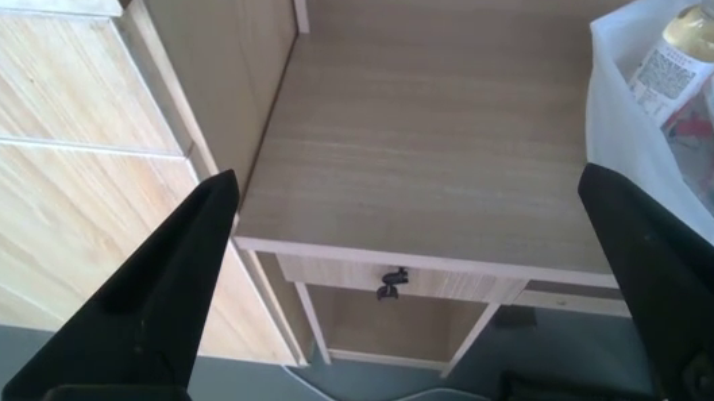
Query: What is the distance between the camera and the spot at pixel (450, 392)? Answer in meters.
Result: Approx. 1.033 meters
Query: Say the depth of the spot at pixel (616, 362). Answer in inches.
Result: Approx. 42.0 inches
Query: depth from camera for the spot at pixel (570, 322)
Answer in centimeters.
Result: Approx. 112.3 centimeters
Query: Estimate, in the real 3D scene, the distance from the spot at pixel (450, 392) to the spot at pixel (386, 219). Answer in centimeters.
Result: Approx. 74.1 centimeters
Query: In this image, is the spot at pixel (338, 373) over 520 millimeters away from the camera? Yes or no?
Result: Yes
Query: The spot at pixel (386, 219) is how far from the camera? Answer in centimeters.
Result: Approx. 45.9 centimeters
